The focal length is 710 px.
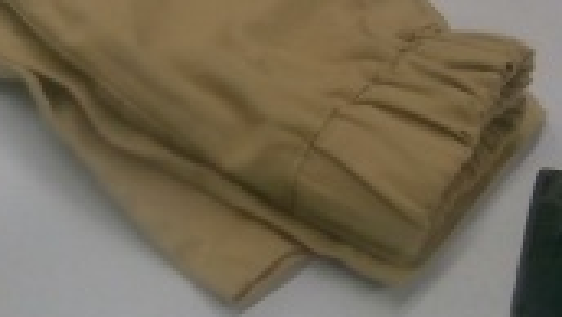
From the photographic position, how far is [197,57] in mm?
241

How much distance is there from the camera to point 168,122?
22.2 cm

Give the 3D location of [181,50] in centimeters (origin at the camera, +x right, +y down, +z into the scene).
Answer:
(-3.5, -3.7, 24.5)

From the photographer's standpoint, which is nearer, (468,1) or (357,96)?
(357,96)

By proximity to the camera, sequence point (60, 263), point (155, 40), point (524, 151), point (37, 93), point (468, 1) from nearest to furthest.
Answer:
point (60, 263)
point (37, 93)
point (155, 40)
point (524, 151)
point (468, 1)

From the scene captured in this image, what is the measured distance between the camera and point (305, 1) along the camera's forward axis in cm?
28.7

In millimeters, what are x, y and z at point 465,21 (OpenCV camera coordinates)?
(80, -62, 345)

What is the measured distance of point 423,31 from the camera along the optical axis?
0.254 m

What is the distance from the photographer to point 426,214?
8.00 inches

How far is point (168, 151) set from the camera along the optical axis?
0.744 ft

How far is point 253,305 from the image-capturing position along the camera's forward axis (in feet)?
0.678

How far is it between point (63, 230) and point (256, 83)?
7.6 centimetres

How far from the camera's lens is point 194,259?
8.21 inches

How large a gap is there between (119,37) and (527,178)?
0.492 feet

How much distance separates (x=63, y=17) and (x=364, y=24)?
109 millimetres

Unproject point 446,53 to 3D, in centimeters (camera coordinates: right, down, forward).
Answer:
(5.0, -3.3, 23.8)

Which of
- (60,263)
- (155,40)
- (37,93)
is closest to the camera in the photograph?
(60,263)

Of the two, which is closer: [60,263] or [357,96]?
[60,263]

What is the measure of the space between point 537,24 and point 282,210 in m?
0.189

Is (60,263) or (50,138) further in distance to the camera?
(50,138)

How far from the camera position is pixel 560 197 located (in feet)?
0.285

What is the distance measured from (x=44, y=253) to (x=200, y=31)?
10.6 centimetres

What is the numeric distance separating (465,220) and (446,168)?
0.151 ft
